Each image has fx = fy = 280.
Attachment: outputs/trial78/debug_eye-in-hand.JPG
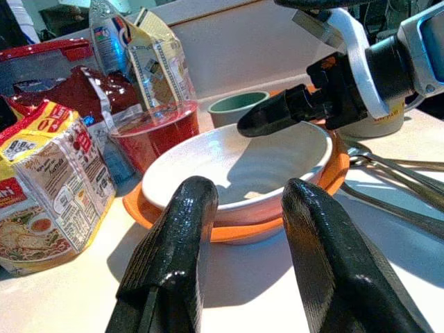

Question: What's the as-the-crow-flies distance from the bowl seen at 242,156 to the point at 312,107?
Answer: I'd say 101 mm.

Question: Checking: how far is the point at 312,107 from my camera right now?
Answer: 221 mm from the camera.

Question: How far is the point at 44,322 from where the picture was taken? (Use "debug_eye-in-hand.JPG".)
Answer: Somewhere near 231 mm.

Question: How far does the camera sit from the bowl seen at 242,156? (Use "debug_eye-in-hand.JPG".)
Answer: 301 mm from the camera.

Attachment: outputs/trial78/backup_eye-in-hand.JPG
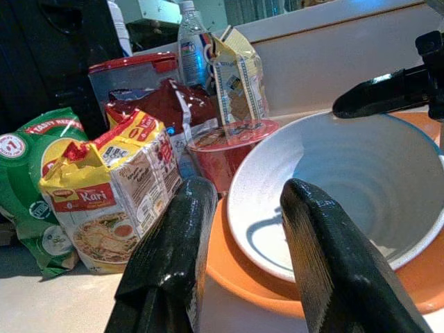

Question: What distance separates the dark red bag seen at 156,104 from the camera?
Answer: Roughly 409 mm.

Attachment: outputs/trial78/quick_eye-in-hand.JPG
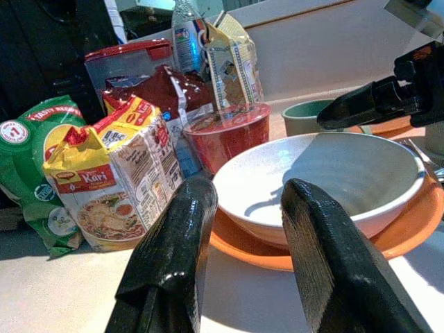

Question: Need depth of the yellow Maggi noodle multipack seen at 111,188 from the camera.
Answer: 282 mm.

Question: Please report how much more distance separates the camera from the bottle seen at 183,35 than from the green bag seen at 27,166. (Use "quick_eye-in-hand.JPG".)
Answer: About 235 mm further away.

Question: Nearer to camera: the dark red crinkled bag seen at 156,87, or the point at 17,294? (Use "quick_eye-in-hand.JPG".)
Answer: The point at 17,294, it seems.

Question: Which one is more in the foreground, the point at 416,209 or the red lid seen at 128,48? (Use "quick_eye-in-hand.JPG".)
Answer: I'd say the point at 416,209.

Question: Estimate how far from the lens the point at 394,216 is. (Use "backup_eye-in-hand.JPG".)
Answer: 219 mm or so.

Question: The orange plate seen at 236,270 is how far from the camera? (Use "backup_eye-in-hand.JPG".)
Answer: Somewhere near 200 mm.

